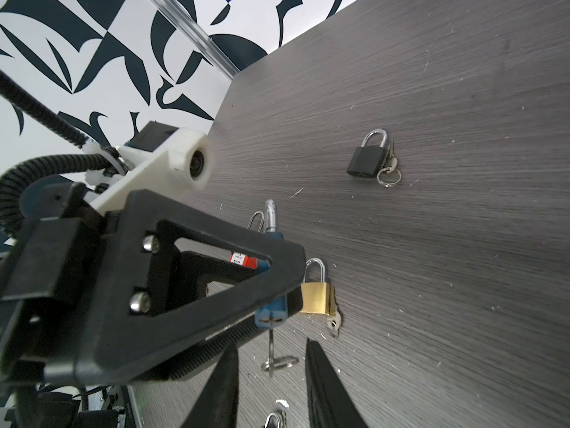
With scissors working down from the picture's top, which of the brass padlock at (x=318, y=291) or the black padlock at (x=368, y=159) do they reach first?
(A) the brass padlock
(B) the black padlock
B

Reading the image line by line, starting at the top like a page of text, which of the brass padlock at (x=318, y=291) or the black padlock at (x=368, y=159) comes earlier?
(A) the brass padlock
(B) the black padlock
B

